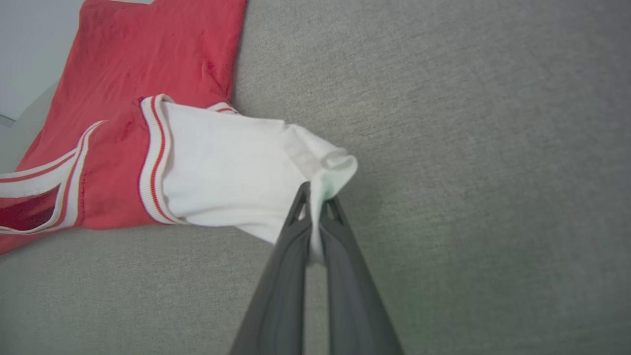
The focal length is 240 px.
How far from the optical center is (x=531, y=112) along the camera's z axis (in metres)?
0.108

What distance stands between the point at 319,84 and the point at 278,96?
0.097 feet

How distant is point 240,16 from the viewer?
0.213m

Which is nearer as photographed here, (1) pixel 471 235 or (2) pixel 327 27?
(1) pixel 471 235

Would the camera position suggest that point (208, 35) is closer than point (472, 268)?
No

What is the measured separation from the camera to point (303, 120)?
15.3 centimetres

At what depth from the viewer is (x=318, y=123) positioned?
0.149 meters

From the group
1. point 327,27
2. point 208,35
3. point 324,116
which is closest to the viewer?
point 324,116

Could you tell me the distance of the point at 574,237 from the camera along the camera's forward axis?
0.309 feet

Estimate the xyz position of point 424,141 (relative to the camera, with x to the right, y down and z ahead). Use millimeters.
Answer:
(57, -18, 123)

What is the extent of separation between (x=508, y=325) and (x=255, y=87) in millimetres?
197

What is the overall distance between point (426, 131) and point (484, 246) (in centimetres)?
6.0

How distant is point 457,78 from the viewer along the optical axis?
0.411 feet

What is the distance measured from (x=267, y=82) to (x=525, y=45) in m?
0.153

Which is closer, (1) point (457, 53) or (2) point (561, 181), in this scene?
(2) point (561, 181)

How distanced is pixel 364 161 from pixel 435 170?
3.6 cm

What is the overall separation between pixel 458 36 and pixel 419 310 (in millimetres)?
146

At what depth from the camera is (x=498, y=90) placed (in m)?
0.116

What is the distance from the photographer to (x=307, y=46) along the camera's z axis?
0.172m

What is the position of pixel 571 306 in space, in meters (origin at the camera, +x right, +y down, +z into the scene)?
(0.103, 0.052, 0.089)

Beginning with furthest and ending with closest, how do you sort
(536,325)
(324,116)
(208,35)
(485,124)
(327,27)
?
(208,35) > (327,27) > (324,116) > (485,124) > (536,325)

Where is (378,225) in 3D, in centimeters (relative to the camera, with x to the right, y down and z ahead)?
(3.3, 2.5, 12.3)

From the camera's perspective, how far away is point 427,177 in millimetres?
118
